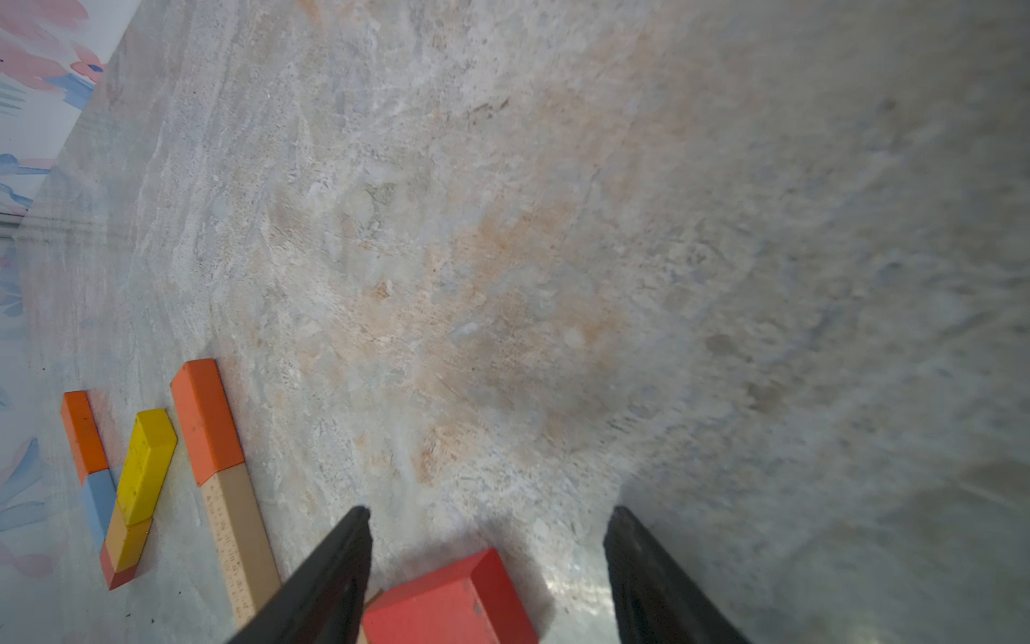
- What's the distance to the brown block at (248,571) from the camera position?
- 7.1 inches.
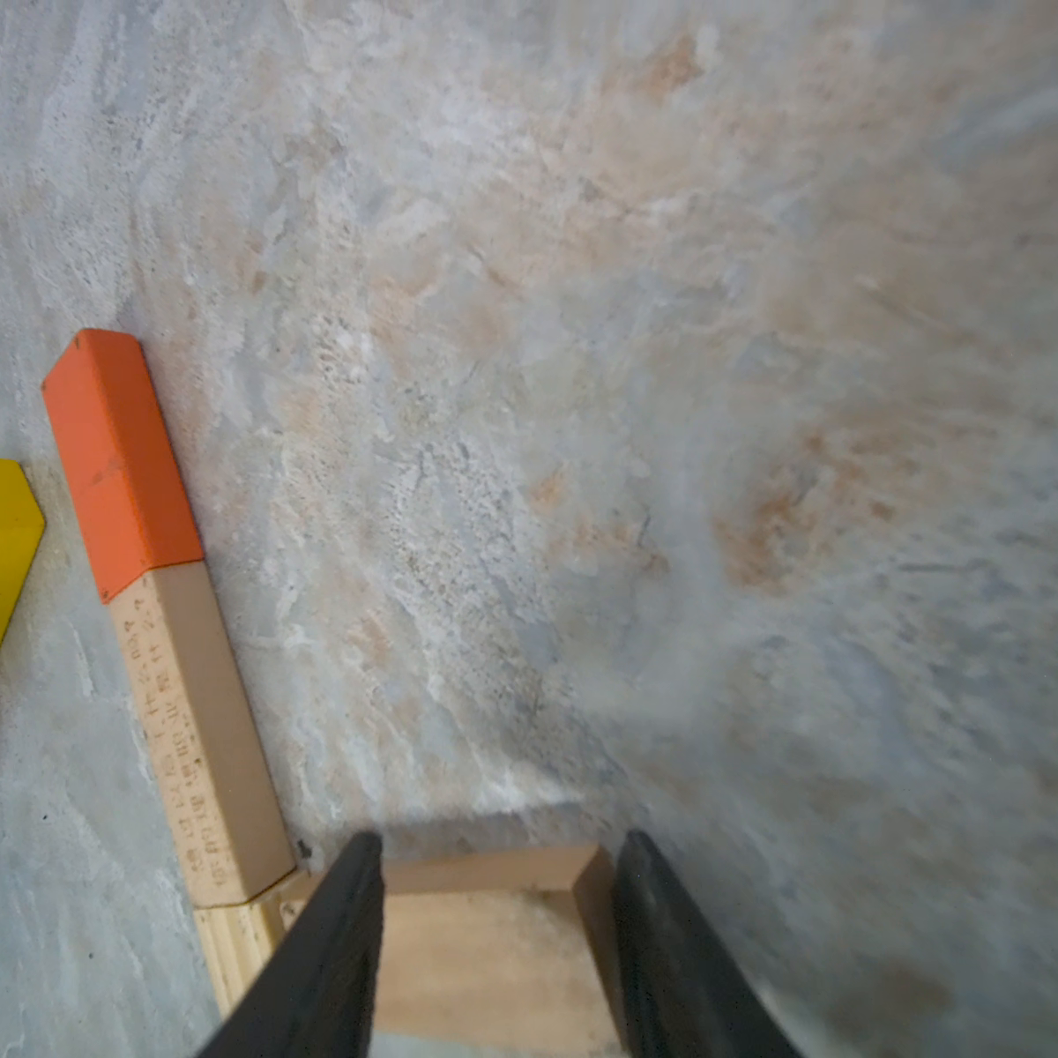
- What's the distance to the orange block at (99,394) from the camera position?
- 5.8 inches.
